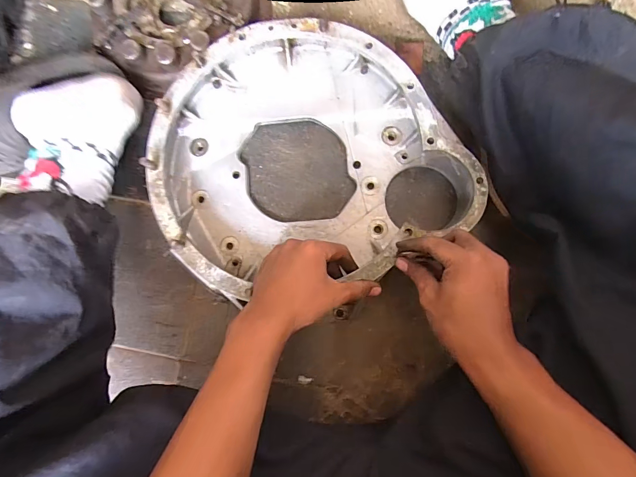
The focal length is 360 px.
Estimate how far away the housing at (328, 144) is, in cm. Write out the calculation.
Edges: (144, 174), (485, 174)
Actual span ≈ 43.5 cm
Span in the image = 485 - 144 = 341 px
Depth = focal length * actual span / span in the image = 360 * 43.5 / 341 = 45.9 cm
